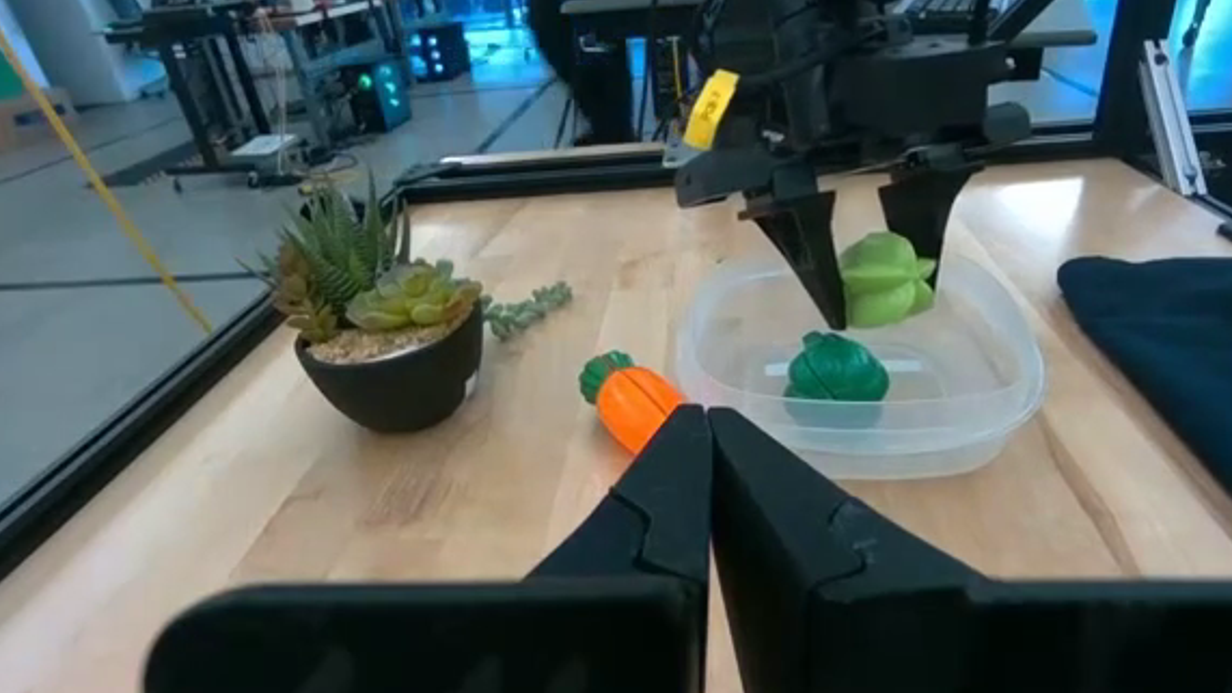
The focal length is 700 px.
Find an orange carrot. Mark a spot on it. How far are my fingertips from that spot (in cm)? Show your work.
Where the fingertips would meet: at (713, 444), depth ≈ 11.0 cm
Orange carrot: at (635, 402), depth ≈ 34.4 cm
Ahead = object depth - fingertip depth = 34.4 - 11.0 = 23.4 cm
Right of the fingertips ≈ -1.7 cm
Down from the fingertips ≈ 2.0 cm
Total distance = √(ahead² + right² + down²) = √(23.4² + (-1.7)² + 2.0²) = 23.5 cm
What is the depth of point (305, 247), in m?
0.383
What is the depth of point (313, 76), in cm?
418.5
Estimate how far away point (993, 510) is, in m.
0.301
